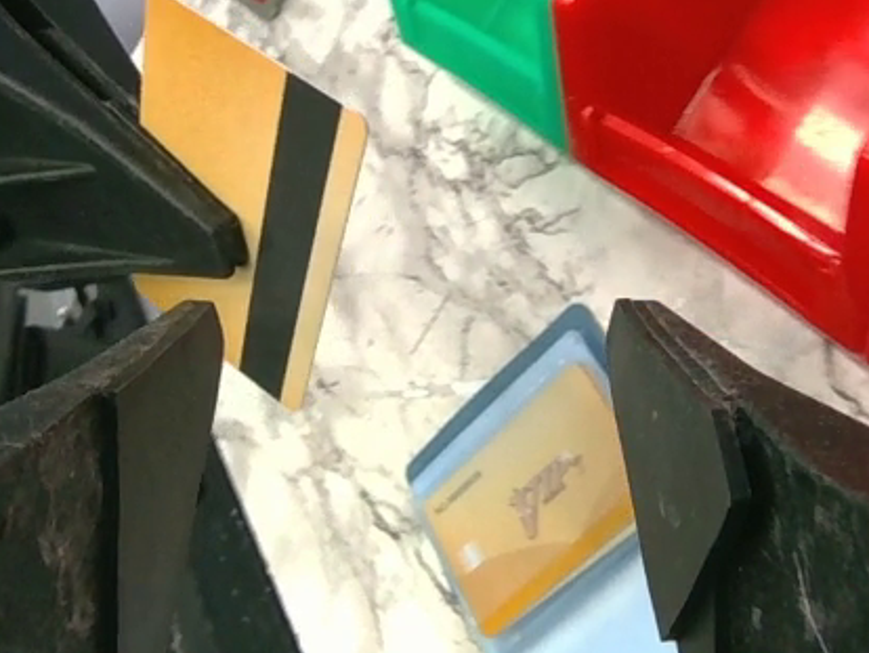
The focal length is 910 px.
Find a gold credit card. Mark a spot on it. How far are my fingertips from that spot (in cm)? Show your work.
Where the fingertips would meet: at (416, 316), depth ≈ 14.9 cm
Gold credit card: at (527, 511), depth ≈ 31.2 cm
Forward = object depth - fingertip depth = 31.2 - 14.9 = 16.3 cm
Right of the fingertips ≈ 3.1 cm
Down from the fingertips ≈ 8.7 cm
Total distance = √(forward² + right² + down²) = √(16.3² + 3.1² + 8.7²) = 18.7 cm
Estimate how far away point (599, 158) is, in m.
0.304
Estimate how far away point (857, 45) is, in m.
0.290
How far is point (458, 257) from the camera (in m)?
0.385
